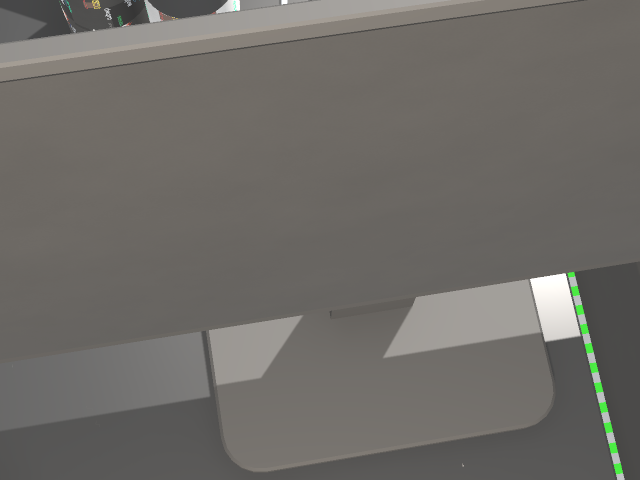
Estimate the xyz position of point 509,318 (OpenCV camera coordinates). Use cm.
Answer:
(12.6, 5.2, 71.5)

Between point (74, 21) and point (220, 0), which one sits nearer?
point (220, 0)

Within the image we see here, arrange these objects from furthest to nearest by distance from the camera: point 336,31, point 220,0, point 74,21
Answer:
point 74,21, point 220,0, point 336,31

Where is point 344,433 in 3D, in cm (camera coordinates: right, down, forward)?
(1.6, 12.4, 68.9)

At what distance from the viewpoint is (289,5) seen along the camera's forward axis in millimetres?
319

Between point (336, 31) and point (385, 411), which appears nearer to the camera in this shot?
point (336, 31)

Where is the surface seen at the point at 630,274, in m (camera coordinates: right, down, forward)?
(0.411, 0.046, 1.426)

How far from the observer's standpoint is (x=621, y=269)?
1.458 metres

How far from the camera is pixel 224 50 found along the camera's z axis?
0.324 metres

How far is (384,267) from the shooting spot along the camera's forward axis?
0.578 m

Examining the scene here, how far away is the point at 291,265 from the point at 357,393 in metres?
0.179

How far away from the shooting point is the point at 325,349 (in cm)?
70.6

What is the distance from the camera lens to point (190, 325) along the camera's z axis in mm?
625

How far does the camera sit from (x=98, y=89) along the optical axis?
333mm

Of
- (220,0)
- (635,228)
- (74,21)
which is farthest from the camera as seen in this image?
(74,21)

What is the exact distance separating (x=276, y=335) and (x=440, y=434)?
124mm

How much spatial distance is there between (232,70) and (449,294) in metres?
0.410

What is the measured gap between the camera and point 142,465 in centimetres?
69.0

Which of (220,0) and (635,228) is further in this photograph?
(220,0)

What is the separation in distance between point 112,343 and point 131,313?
0.064 metres

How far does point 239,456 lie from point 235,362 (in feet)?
0.199

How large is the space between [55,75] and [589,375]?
49.1 centimetres

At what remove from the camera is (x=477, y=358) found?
2.318 feet
